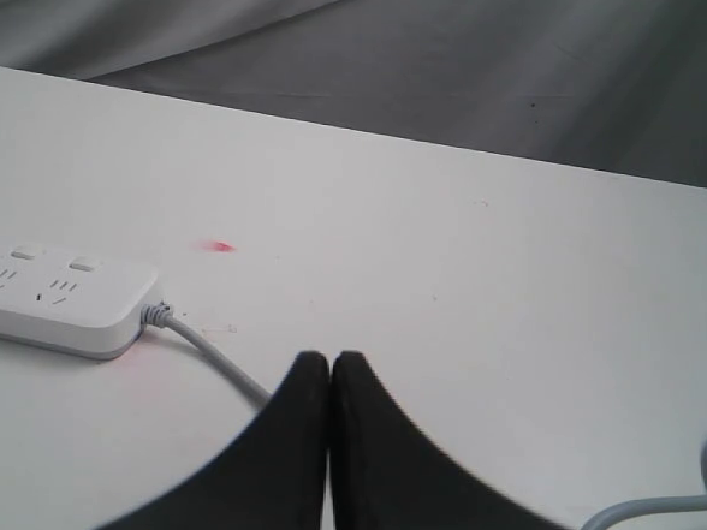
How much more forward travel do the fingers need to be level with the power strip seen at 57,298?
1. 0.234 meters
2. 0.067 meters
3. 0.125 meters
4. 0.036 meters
1.
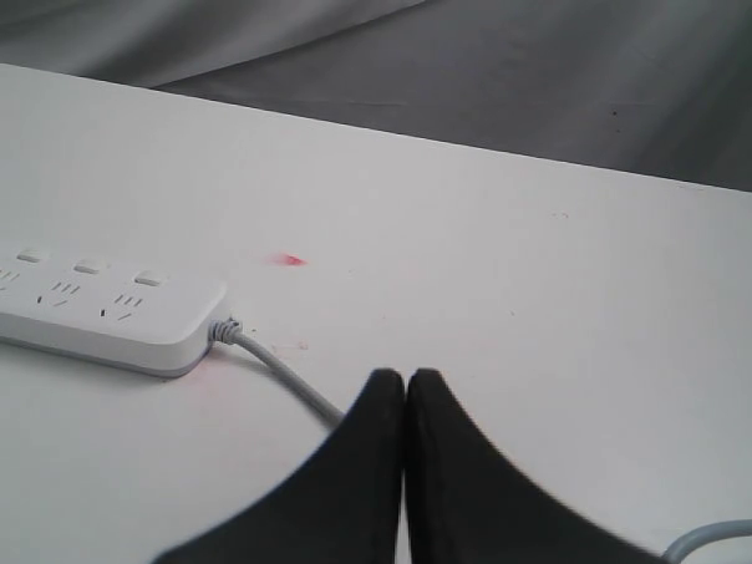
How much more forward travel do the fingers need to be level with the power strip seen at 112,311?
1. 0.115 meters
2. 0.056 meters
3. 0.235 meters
3.
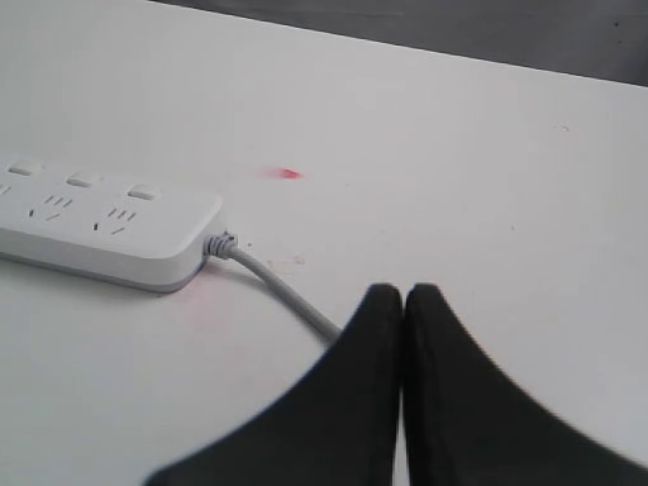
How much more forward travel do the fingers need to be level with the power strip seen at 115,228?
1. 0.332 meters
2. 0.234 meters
2.
